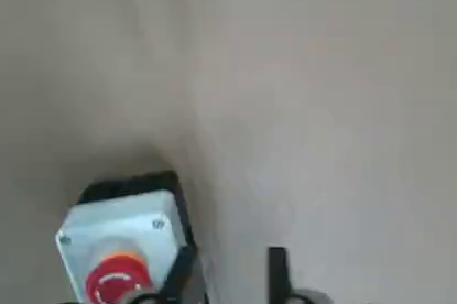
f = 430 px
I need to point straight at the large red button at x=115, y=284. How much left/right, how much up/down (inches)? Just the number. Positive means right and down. [-2.9, 1.9]
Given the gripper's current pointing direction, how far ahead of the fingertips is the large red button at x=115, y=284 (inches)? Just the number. 3.2
